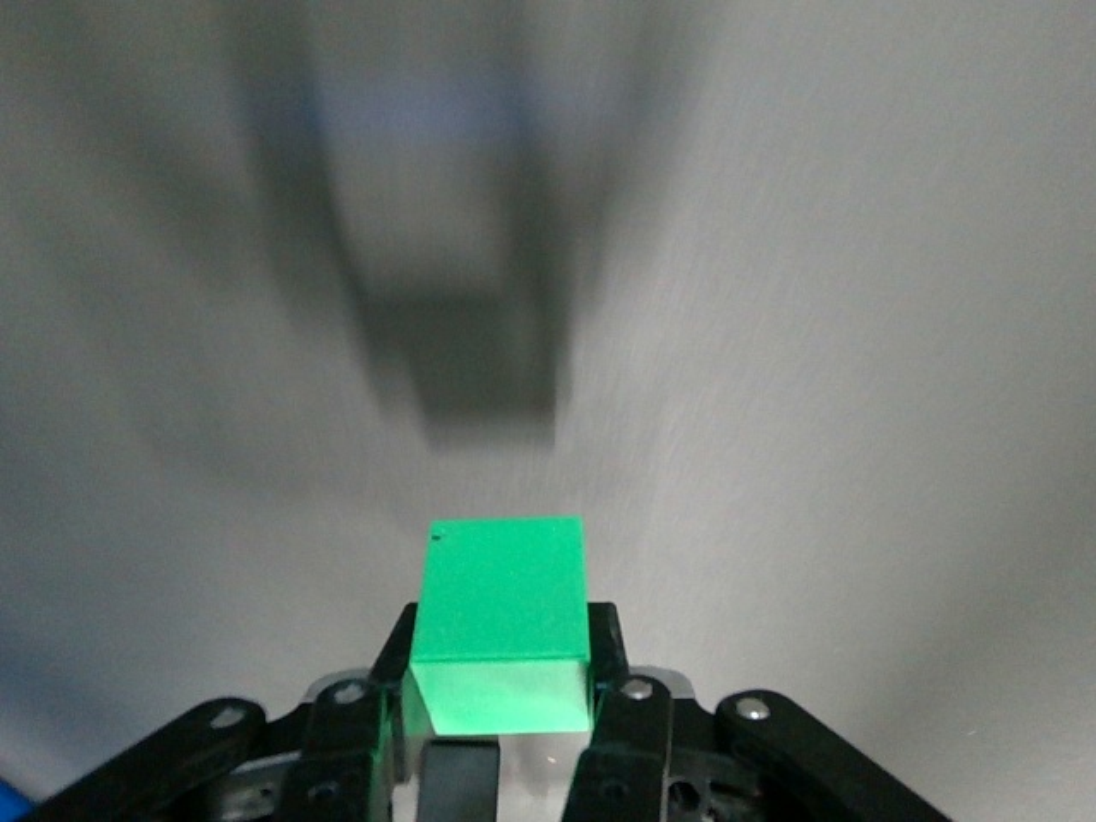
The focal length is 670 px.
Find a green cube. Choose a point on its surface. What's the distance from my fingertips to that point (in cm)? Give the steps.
Where the fingertips would meet: pixel (511, 669), depth ~ 16.4 cm
Green cube: pixel (500, 649), depth ~ 12.6 cm
Ahead = object depth - fingertip depth = 12.6 - 16.4 = -3.8 cm
Right of the fingertips ~ 0.0 cm
Down from the fingertips ~ -1.8 cm
Distance = sqrt(ahead**2 + right**2 + down**2) = sqrt((-3.8)**2 + 0.0**2 + (-1.8)**2) = 4.2 cm
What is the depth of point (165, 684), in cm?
27.2
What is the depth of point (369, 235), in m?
0.145
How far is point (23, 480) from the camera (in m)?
0.194
